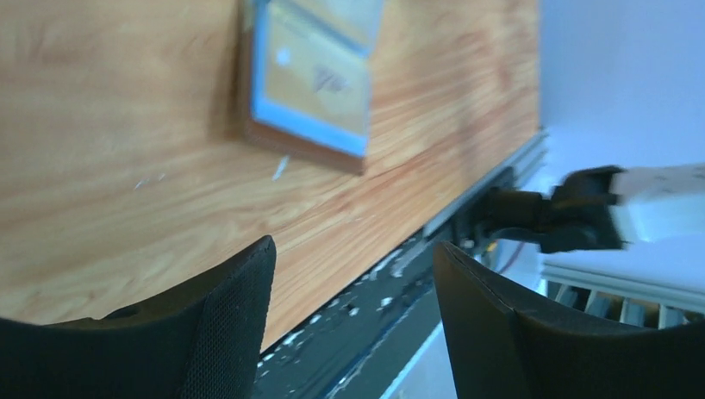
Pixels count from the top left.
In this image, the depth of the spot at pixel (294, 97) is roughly 7.9 in.
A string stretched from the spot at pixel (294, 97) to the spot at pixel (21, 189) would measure 4.8 in.
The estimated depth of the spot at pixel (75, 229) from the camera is 5.7 in.
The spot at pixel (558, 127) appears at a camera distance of 26.8 in.
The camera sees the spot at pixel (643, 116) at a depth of 23.3 in.
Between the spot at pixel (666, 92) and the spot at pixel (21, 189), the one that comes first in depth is the spot at pixel (21, 189).
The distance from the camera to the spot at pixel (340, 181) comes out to 10.3 in.
